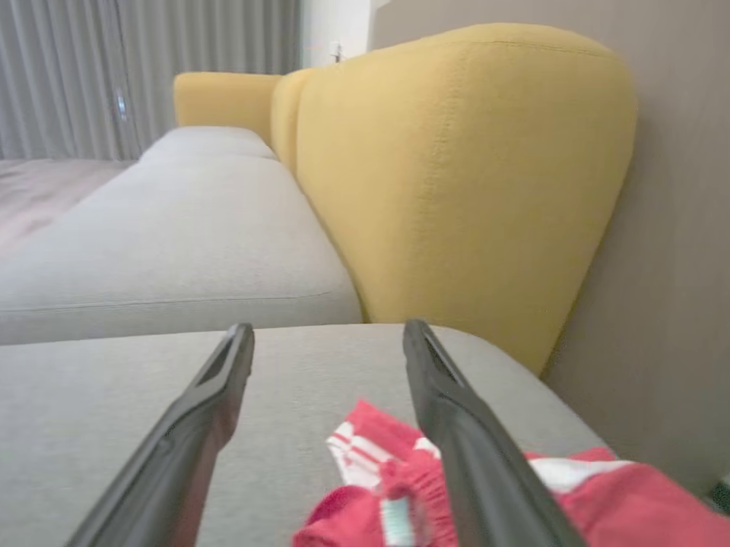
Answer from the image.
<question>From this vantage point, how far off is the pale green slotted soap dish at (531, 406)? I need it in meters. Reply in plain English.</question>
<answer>This photo doesn't show any pale green slotted soap dish.</answer>
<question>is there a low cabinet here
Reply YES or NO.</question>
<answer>NO</answer>
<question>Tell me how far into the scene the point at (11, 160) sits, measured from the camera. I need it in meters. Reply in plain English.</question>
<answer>The distance between the lens and the point at (11, 160) is 2.75m.</answer>
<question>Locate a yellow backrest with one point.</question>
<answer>(460, 175)</answer>
